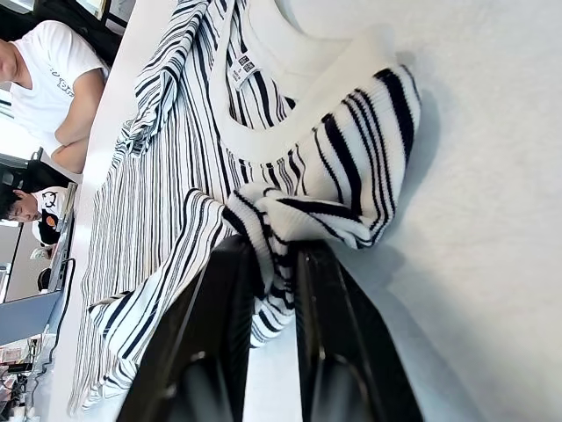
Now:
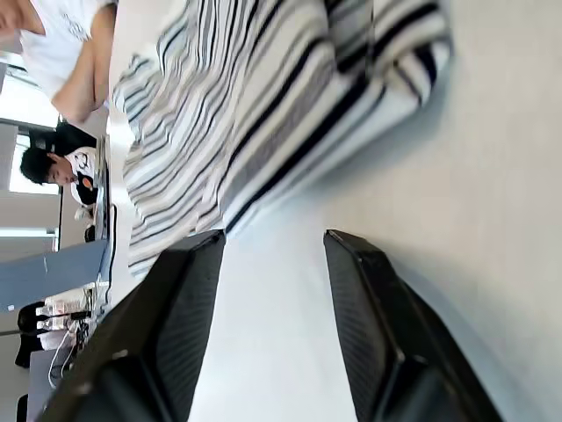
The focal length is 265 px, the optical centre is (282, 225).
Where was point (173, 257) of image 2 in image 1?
on the gripper
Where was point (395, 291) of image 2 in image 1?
on the gripper
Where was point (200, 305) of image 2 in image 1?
on the gripper
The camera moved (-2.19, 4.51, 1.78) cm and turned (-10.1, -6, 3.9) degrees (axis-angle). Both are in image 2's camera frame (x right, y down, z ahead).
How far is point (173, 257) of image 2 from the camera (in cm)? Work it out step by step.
Match in image 1: it moves with the camera, so can't triangulate
Depth ≈ 7.1 cm
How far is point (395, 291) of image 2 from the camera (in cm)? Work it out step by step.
Match in image 1: it moves with the camera, so can't triangulate
Depth ≈ 6.2 cm
